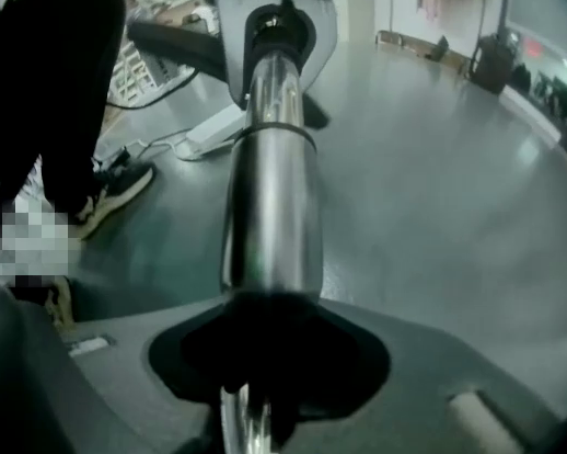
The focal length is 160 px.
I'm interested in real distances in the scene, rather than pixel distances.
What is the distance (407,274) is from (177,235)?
1.124 ft

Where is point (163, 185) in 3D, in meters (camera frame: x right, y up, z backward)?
(-0.268, 0.088, -0.310)

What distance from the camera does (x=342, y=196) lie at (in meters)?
0.245

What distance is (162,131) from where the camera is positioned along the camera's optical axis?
0.457 meters

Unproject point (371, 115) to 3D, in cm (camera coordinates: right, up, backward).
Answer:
(22.4, 26.8, -33.5)

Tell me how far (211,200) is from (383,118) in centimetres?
43.3

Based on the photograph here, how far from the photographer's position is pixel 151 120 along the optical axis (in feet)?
1.807

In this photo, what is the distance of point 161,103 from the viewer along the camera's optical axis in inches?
25.88

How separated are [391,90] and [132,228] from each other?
831 millimetres

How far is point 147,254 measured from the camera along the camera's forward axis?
238 mm

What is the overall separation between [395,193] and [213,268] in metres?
0.295

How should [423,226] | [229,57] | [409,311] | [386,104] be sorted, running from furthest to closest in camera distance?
[386,104] > [423,226] > [409,311] > [229,57]

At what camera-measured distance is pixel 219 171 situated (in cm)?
30.3

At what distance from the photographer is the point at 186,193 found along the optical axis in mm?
289

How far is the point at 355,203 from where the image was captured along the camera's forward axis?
237 millimetres

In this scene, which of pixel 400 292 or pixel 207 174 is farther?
pixel 207 174

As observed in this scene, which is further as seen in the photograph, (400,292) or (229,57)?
(400,292)

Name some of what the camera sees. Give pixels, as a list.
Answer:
- wand (272, 203)
